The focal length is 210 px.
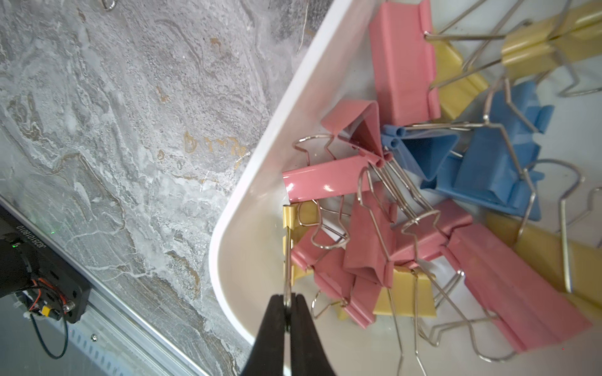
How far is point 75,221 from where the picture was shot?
235 mm

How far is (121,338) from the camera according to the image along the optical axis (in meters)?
0.264

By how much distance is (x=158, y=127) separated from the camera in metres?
0.179

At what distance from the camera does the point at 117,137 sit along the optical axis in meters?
0.193

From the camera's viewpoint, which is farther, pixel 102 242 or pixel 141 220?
pixel 102 242

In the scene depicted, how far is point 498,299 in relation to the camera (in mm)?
105

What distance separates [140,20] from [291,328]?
8.65 inches

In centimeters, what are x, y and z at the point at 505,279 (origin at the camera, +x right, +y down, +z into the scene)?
(10.7, 4.3, 10.3)

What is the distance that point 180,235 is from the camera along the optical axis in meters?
0.200

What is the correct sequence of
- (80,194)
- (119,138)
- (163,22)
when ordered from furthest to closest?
(80,194) → (119,138) → (163,22)

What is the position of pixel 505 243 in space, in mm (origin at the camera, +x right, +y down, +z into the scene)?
(122, 30, 118)

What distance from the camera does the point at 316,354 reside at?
6.1 cm

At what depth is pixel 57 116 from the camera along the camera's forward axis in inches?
8.12

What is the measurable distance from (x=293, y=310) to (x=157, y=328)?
9.61 inches

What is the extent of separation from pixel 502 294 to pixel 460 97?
0.311 feet

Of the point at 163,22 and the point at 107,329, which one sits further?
the point at 107,329

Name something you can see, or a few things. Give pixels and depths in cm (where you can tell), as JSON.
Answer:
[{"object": "storage box", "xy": [228, 212]}, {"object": "yellow binder clip", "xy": [288, 216], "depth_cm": 13.1}]

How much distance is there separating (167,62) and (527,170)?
23.3 centimetres
